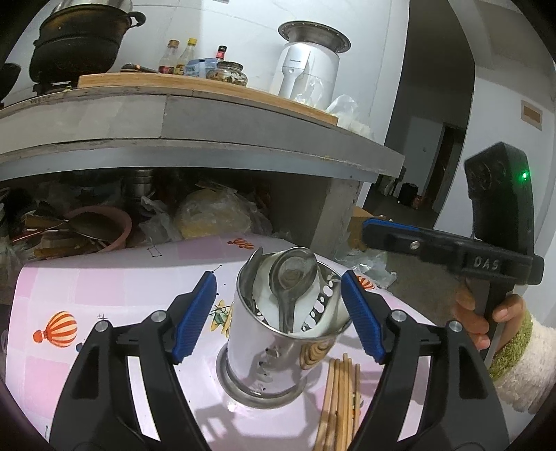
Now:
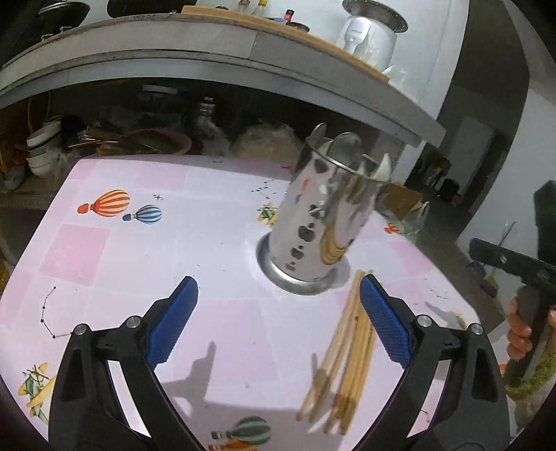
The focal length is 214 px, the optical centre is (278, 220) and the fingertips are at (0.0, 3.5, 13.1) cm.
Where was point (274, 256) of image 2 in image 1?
[237, 373]
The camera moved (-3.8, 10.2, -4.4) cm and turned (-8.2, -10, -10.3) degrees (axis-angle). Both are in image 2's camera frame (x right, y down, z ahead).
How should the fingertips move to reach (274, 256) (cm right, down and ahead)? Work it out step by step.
Match in image 1: (237, 373)
Lens distortion: too large to triangulate
Depth ≈ 27.6 cm
Right of the camera = (x − centre x) × depth ÷ focal length = (274 − 278) × 27.6 ÷ 214 = -0.5 cm
Down from the camera = (y − centre y) × depth ÷ focal length = (256 − 220) × 27.6 ÷ 214 = 4.6 cm
From the fingertips = (right, down, depth) − fingertips = (-0.5, 4.6, 27.6) − (0.0, 3.5, 13.1) = (-0.5, 1.1, 14.5) cm
Between the fingers? no
